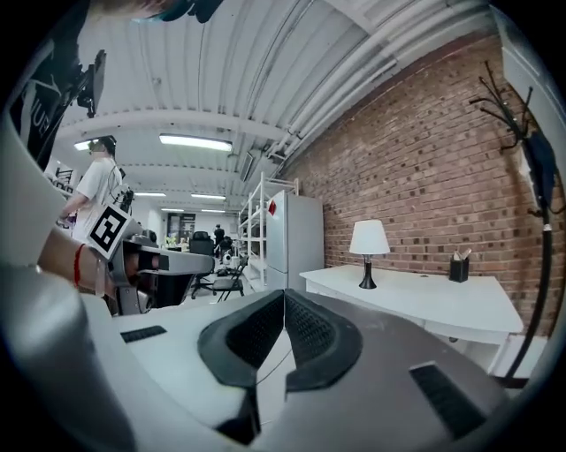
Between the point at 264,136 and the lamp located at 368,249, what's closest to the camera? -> The lamp located at 368,249, it seems.
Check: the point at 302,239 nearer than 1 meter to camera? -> No.
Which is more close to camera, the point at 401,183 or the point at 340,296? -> That's the point at 340,296.
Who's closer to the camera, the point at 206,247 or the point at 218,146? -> I'd say the point at 218,146.
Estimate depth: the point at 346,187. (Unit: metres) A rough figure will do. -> It's about 1.3 meters away.
